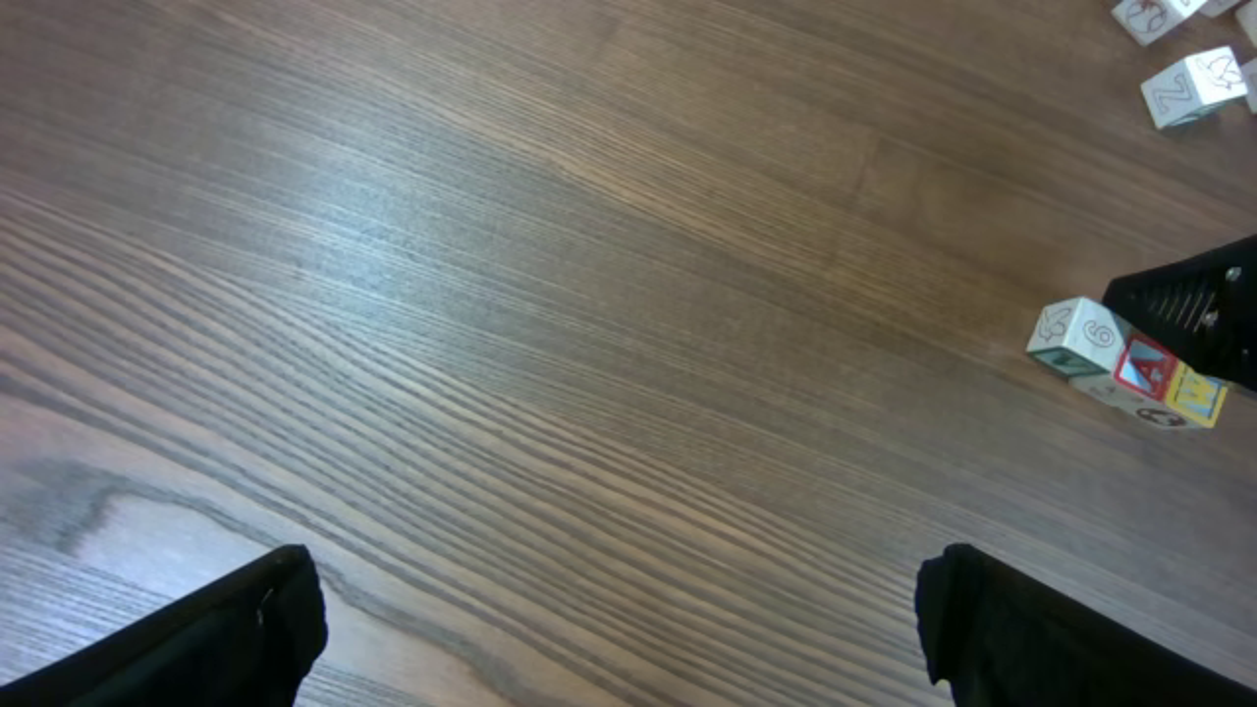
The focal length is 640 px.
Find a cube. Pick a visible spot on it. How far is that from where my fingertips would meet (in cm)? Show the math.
Where the fingertips would meet: at (623, 581), depth ≈ 9.5 cm
Cube: at (1199, 85), depth ≈ 35.5 cm
Ahead = object depth - fingertip depth = 35.5 - 9.5 = 26.0 cm
Right of the fingertips ≈ 32.1 cm
Down from the fingertips ≈ -18.6 cm
Distance = sqrt(ahead^2 + right^2 + down^2) = sqrt(26.0^2 + 32.1^2 + (-18.6)^2) = 45.3 cm
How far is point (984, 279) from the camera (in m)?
0.358
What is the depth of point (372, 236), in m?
0.333
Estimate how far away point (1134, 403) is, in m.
0.340
